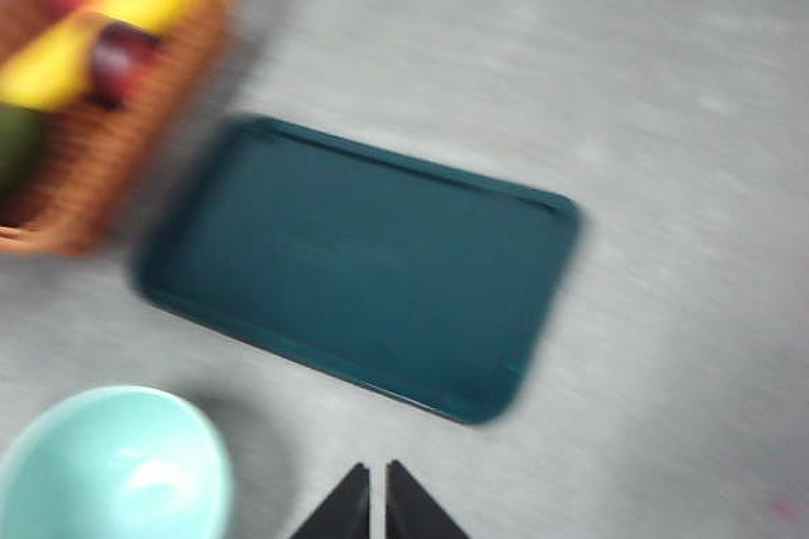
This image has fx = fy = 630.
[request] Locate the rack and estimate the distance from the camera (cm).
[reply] There isn't a rack in this view.
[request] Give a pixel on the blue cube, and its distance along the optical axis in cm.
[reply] I can't see the blue cube here.
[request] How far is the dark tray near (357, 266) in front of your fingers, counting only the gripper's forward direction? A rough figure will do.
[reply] 29 cm.
